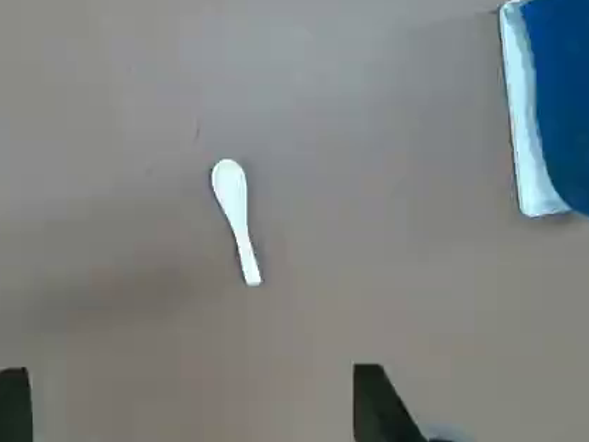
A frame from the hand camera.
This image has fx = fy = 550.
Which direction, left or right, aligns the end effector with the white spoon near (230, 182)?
I'd say right.
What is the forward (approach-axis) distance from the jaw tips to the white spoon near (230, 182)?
17.7 inches.
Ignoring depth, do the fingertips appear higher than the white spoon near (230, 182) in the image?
No.
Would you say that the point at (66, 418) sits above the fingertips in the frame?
No.
